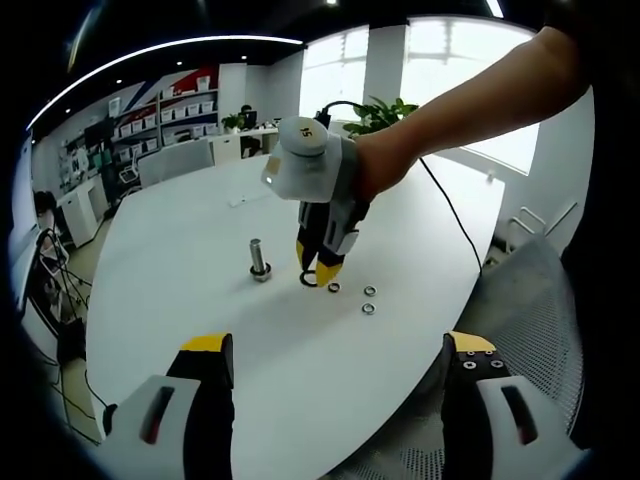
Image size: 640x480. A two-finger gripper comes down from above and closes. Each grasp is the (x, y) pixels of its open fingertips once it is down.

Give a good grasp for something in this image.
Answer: [[241, 265], [273, 254]]

